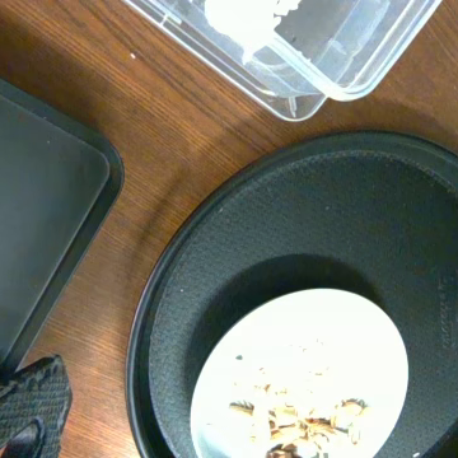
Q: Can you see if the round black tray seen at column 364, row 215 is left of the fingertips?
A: no
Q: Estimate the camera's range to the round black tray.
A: 33.8 centimetres
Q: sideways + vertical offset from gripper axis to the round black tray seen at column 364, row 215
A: right by 7.5 centimetres; down by 6.6 centimetres
